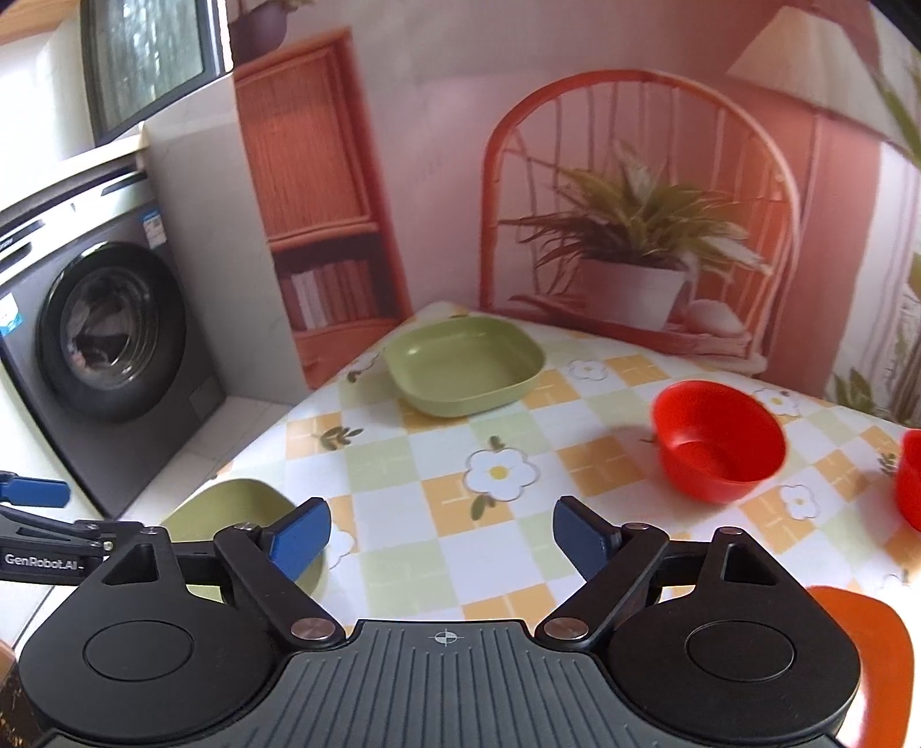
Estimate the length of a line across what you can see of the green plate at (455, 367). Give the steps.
Real size ≈ 14.7 cm
Opposite edges: (397, 385), (537, 344)
Size in the image = √((537 - 397)² + (385 - 344)²) = 146 px
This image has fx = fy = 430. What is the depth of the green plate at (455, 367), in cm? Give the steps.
Depth = focal length × real size / size in the image = 430 × 14.7 / 146 = 43.3 cm
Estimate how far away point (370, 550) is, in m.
0.288
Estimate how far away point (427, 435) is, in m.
0.379
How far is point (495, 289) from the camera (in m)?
0.598
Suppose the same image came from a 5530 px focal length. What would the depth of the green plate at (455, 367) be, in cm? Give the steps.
Depth = focal length × real size / size in the image = 5530 × 14.7 / 146 = 556.8 cm
